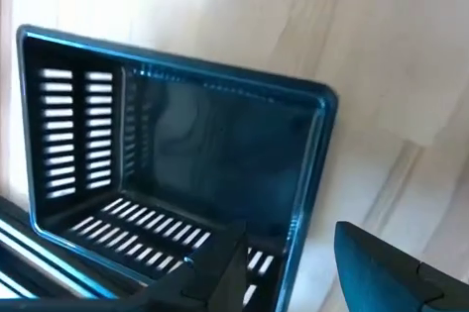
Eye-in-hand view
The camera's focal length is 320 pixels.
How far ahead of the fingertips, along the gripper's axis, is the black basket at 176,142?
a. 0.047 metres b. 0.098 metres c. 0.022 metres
b.
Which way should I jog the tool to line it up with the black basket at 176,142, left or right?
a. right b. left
b.
